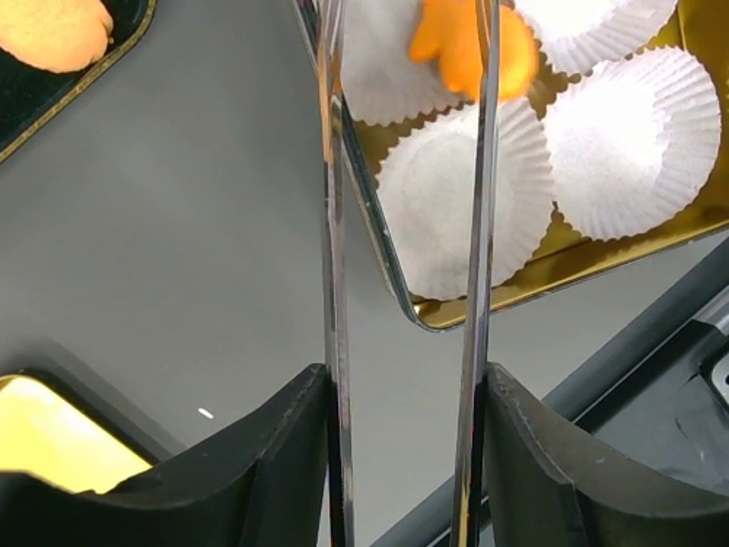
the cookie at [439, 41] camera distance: 23.4 centimeters
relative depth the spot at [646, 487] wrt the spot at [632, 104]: -18.0 centimeters
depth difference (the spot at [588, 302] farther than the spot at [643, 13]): 5.1 centimeters
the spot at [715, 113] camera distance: 24.9 centimeters
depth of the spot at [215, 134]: 25.4 centimeters
